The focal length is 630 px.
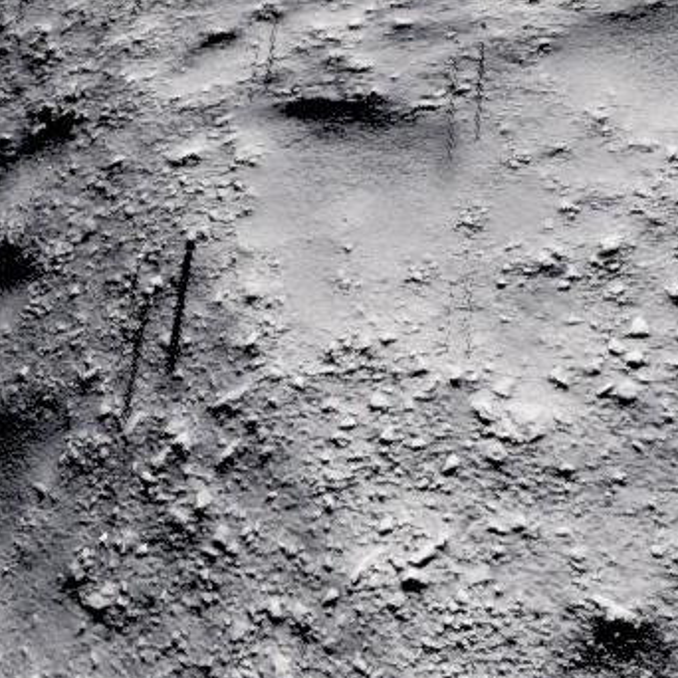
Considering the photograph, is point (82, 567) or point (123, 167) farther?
point (123, 167)

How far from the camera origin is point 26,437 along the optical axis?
3560 millimetres

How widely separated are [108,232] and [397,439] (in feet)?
7.32

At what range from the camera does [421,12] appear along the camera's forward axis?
12.3 ft

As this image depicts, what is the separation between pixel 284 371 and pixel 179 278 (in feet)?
2.92

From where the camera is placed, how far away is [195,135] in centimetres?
381

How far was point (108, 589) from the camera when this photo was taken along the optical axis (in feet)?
9.82

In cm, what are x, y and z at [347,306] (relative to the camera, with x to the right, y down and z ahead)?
(5, -16, 295)

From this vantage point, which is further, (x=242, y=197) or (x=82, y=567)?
(x=242, y=197)

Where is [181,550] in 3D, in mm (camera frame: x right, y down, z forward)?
(-646, 864, 2865)

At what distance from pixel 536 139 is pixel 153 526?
101 inches

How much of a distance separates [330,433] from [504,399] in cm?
73

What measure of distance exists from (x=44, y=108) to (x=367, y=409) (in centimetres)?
367

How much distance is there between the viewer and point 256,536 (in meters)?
2.70

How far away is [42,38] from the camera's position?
17.1ft

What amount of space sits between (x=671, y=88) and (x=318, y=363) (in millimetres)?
2236

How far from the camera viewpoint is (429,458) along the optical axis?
8.32 feet

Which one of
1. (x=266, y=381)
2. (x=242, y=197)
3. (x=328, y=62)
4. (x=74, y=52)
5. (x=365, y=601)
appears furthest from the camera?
(x=74, y=52)

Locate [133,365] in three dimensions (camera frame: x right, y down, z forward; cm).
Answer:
(-102, 11, 334)

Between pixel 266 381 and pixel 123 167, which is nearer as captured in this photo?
pixel 266 381

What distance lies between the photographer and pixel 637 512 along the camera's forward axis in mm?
2243

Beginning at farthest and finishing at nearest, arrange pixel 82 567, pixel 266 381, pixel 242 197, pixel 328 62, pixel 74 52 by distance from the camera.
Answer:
pixel 74 52, pixel 328 62, pixel 242 197, pixel 82 567, pixel 266 381

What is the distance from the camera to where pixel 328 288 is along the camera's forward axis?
3018 mm
